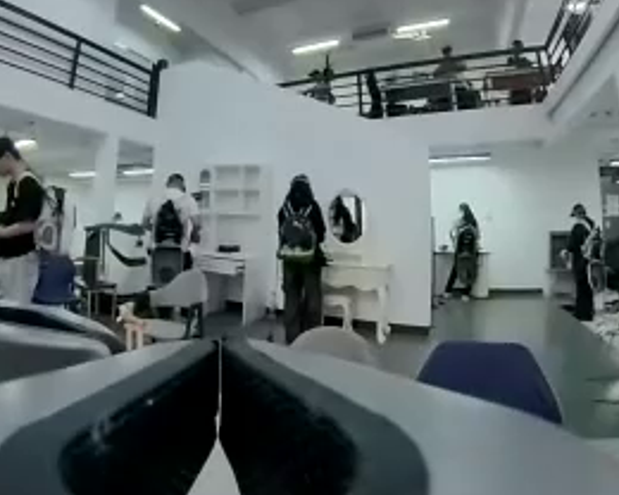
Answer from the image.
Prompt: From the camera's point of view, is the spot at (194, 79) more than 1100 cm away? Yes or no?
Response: No

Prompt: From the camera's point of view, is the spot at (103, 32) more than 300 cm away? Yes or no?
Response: Yes

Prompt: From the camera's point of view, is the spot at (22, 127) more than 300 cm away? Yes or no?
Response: Yes

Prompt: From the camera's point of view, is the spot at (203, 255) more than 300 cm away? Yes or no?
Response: Yes

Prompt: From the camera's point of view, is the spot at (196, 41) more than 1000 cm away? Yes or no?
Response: No

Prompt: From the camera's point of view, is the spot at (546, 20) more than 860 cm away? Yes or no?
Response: No

